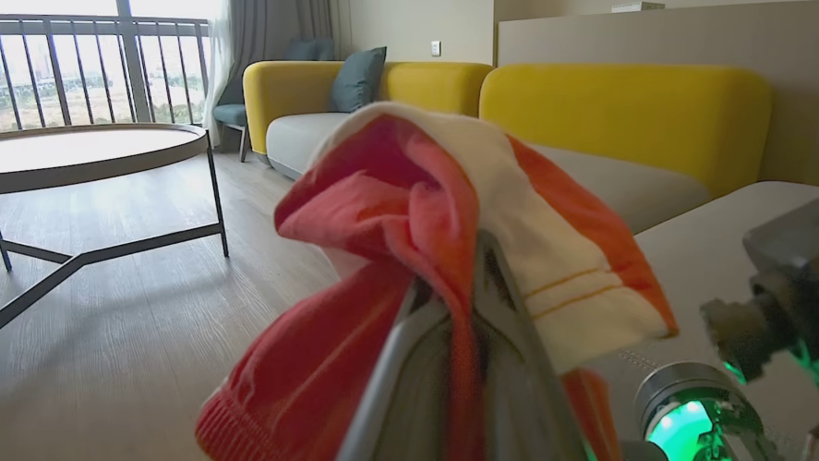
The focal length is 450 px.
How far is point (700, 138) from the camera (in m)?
1.333
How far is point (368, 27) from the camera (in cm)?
310.6
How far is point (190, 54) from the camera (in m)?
3.091
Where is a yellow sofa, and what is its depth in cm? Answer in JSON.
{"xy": [629, 108], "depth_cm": 148.6}
